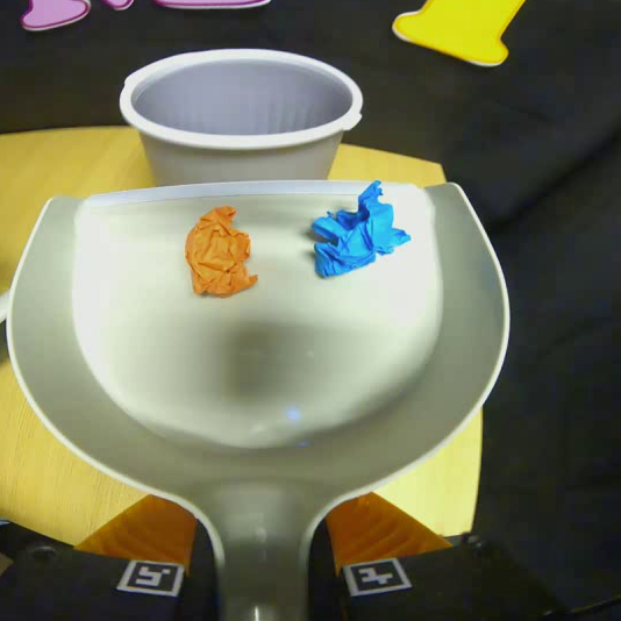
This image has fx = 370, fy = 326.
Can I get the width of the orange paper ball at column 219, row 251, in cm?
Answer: I'd estimate 3.3 cm.
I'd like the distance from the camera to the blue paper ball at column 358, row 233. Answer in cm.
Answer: I'd say 16.9 cm.
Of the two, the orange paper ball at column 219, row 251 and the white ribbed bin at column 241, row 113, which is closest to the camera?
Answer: Closer: the orange paper ball
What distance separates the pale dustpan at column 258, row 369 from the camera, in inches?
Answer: Somewhere near 6.6 in.
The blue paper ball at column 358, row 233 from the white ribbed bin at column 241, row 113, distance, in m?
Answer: They're about 0.363 m apart.
